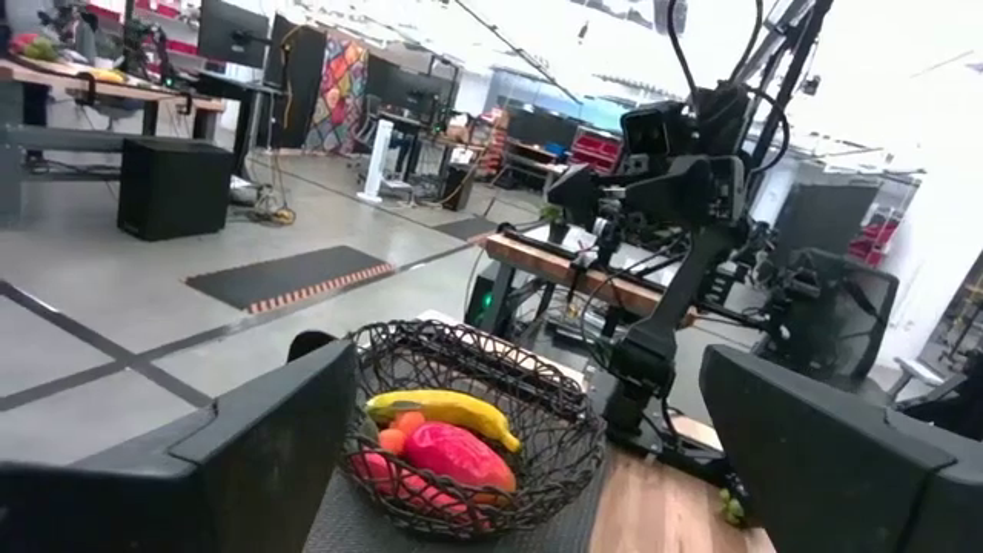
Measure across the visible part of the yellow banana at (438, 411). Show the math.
Physical size ≈ 16.1 cm
Endpoints: (374, 397), (507, 427)
Apparent size = √((507 - 374)² + (427 - 397)²) = 136 px
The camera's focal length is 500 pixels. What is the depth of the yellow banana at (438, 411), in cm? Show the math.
Depth = focal length · physical size / apparent size = 500 · 16.1 / 136 = 59.2 cm
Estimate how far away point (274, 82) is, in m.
4.14
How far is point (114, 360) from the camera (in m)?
1.88
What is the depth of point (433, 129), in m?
5.73
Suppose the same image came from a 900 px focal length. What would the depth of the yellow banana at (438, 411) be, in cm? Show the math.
Depth = focal length · physical size / apparent size = 900 · 16.1 / 136 = 106.5 cm
